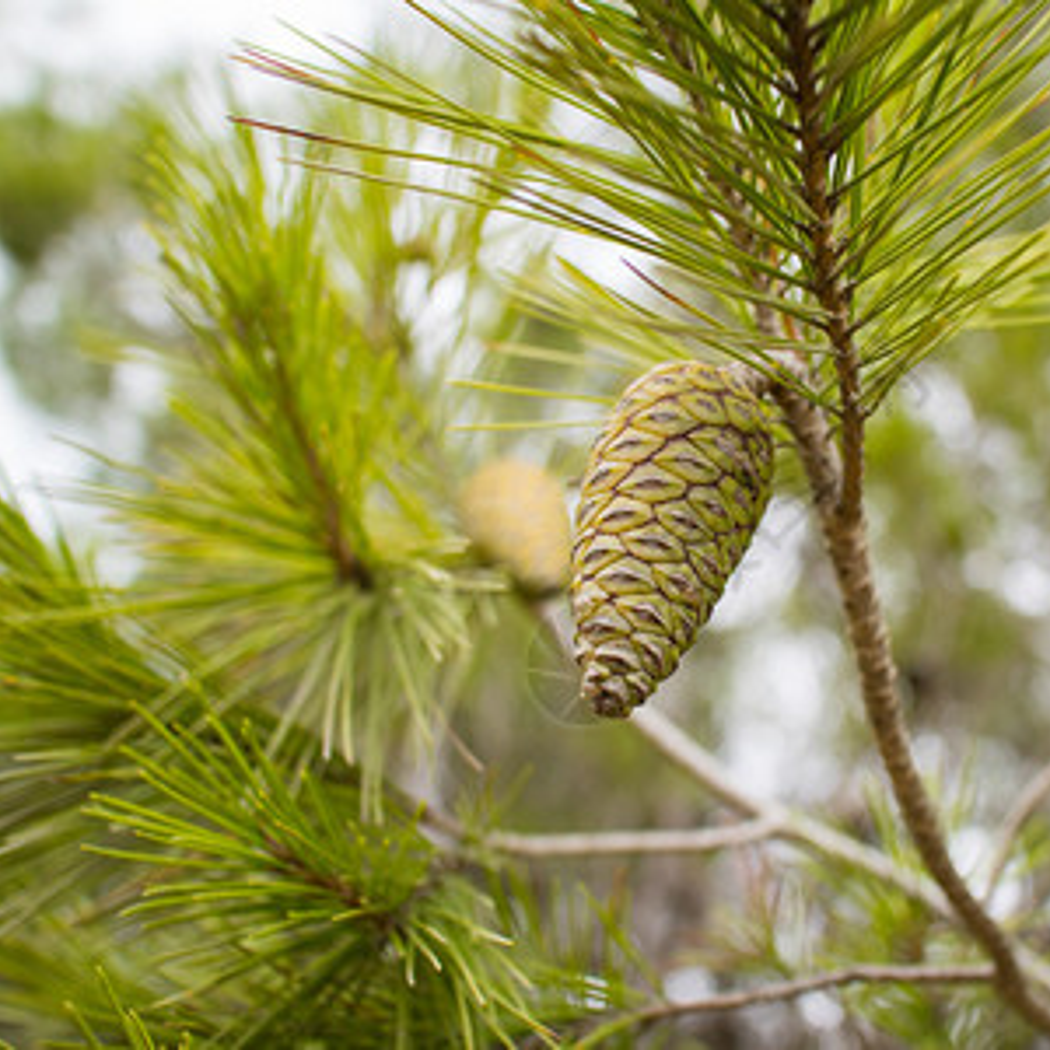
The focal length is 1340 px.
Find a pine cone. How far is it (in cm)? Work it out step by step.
Location: (663, 523)
Edge pixels: (603, 715), (715, 365)
Span in the image = √((715 − 603)² + (715 − 365)²) = 367 px
True span ≈ 8.0 cm
Depth = focal length × true span ÷ span in the image = 1340 × 8.0 ÷ 367 = 29.2 cm
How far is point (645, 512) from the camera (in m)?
0.29
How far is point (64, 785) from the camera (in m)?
0.40
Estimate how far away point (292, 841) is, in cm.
33.4
